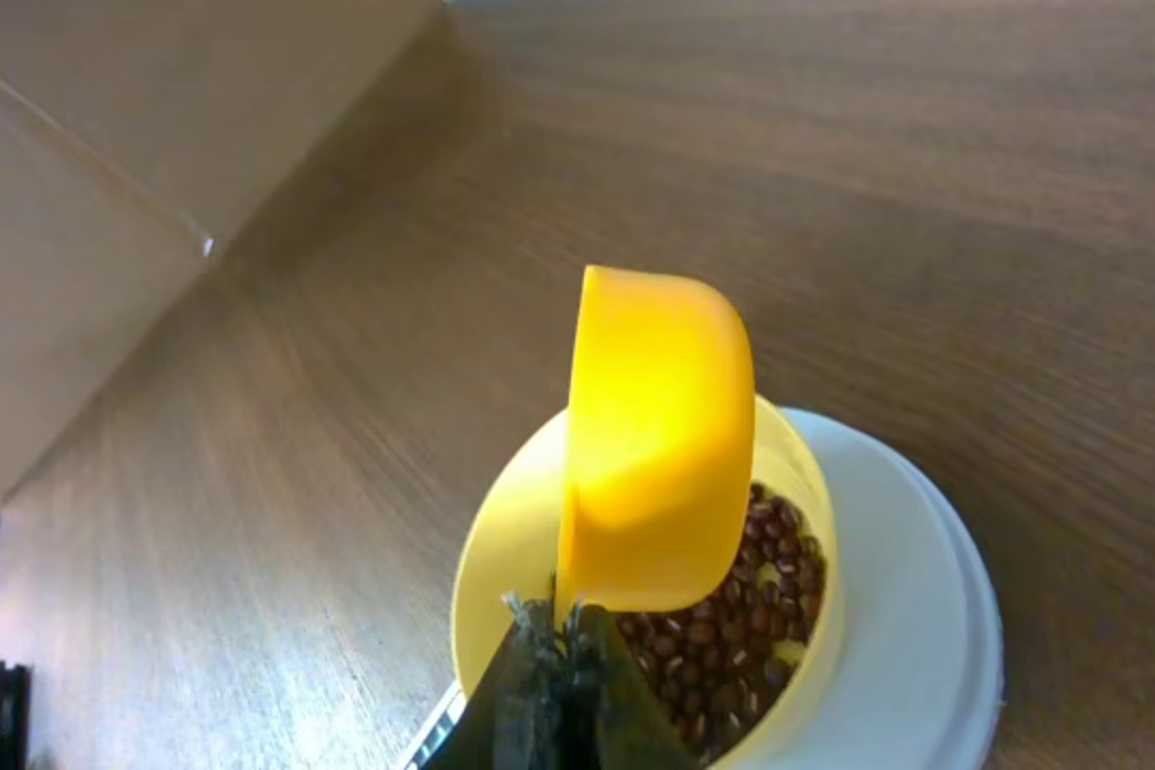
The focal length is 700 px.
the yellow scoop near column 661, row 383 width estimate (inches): 1.2
